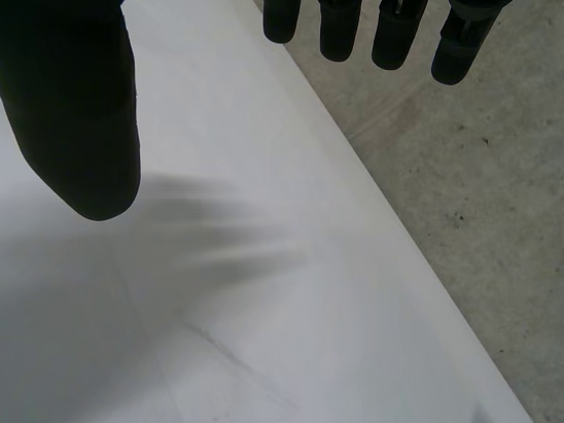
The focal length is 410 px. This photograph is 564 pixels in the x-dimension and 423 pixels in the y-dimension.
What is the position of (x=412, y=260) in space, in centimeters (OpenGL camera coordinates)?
(18.0, -6.8, -57.3)

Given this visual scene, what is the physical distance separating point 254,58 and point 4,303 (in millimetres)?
495

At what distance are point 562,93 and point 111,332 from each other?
2.055 ft

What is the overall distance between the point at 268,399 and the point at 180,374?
0.05 metres

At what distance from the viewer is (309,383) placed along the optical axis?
23.8 cm

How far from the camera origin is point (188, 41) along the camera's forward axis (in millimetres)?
407

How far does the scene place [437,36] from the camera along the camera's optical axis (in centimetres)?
63.0

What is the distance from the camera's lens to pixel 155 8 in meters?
0.39

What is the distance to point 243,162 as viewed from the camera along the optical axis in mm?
339

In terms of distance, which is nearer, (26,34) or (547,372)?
(26,34)

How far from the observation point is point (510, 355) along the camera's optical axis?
585mm

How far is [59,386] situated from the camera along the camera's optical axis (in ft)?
0.45

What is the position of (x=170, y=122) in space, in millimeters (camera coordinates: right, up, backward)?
(-80, 64, -287)

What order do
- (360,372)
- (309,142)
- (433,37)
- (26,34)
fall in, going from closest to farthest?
(26,34) < (360,372) < (309,142) < (433,37)

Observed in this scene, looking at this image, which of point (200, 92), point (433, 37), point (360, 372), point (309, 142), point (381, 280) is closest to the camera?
point (360, 372)

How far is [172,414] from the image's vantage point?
16.2 centimetres

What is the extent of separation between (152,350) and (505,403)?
0.52m

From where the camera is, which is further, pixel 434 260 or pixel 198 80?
pixel 434 260

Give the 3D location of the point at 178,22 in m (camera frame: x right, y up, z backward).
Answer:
(-0.109, 0.199, -0.415)

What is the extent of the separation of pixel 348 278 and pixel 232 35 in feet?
1.21

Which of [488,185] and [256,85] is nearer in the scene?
[256,85]

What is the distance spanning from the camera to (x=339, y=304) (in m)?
0.32

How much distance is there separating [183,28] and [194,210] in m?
0.26
